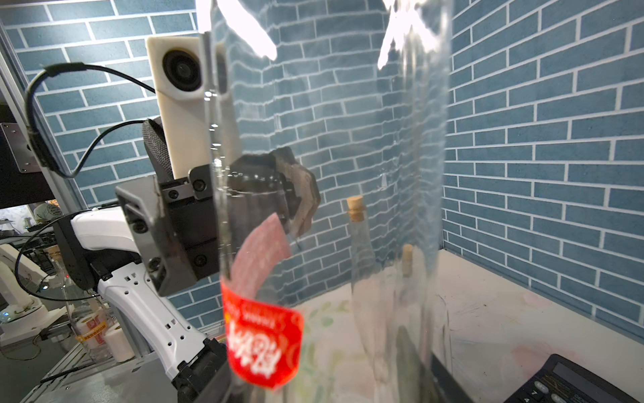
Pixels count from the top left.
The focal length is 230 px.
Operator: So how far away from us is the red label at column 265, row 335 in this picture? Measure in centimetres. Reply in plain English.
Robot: Estimated at 5.7 centimetres.
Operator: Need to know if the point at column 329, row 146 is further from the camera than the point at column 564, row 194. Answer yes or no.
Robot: no
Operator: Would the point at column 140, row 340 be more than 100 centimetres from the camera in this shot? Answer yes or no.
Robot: no
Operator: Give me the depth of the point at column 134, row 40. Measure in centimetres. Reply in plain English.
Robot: 54.0 centimetres or so.
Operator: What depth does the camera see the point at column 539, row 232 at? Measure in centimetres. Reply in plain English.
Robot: About 55.0 centimetres.
